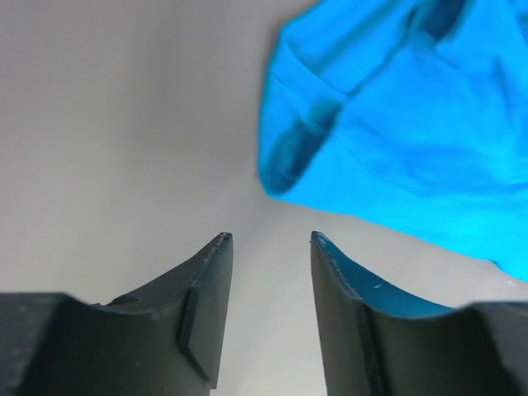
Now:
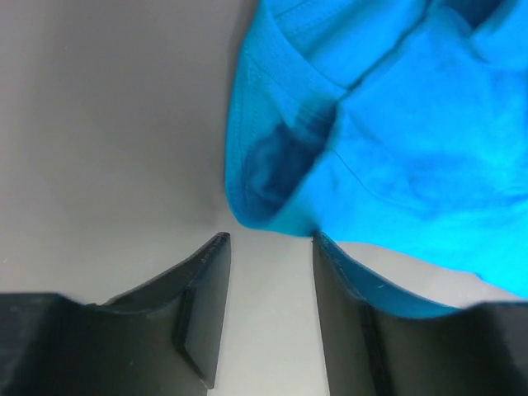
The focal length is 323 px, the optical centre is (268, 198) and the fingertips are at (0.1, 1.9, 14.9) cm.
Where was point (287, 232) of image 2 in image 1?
[308, 207]
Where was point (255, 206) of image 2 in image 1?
[280, 185]
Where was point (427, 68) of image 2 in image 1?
[413, 76]
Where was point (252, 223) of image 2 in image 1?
[279, 197]
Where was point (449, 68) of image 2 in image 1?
[431, 75]
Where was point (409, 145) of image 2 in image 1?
[404, 137]
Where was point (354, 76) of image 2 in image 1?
[353, 85]
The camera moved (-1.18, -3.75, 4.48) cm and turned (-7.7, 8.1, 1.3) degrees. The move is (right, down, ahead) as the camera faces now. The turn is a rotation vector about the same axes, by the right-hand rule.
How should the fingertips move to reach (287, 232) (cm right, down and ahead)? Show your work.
In image 1: (308, 207)
Lens distortion: small
Without the rotation = (308, 207) rotated by (7.7, -8.1, -1.3) degrees = (262, 163)
Parallax in y = 163 - 232 = -69 px
Pixels from centre = 163 - 198 = -35 px
Depth = (focal length × move down - pixels from centre × move ahead) / parallax = (323 × (-3.75) - (-35) × 4.48) / (-69) = (-1211.25 - (-156.8)) / (-69) = -1054.45 / (-69) = 15.3 cm
Right of the camera = (x - centre x) × depth / focal length = (287 - 268) × 15.3 / 323 = 0.9 cm
Down from the camera = (y - centre y) × depth / focal length = (232 - 198) × 15.3 / 323 = 1.6 cm
Offset = (right, down, depth) - fingertips = (0.9, 1.6, 15.3) - (0.1, 1.9, 14.9) = (0.8, -0.3, 0.4) cm
Would the fingertips close on that exact spot? yes
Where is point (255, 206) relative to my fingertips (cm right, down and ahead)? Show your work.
In image 1: (280, 185)
Lens distortion: small
Without the rotation = (280, 185) rotated by (7.7, -8.1, -1.3) degrees = (233, 141)
Parallax in y = 141 - 206 = -65 px
Pixels from centre = 141 - 198 = -57 px
Depth = (focal length × move down - pixels from centre × move ahead) / parallax = (323 × (-3.75) - (-57) × 4.48) / (-65) = (-1211.25 - (-255.36)) / (-65) = -955.89 / (-65) = 14.7 cm
Right of the camera = (x - centre x) × depth / focal length = (255 - 268) × 14.7 / 323 = -0.6 cm
Down from the camera = (y - centre y) × depth / focal length = (206 - 198) × 14.7 / 323 = 0.4 cm
Offset = (right, down, depth) - fingertips = (-0.6, 0.4, 14.7) - (0.1, 1.9, 14.9) = (-0.7, -1.5, -0.2) cm
Would the fingertips close on that exact spot? maybe
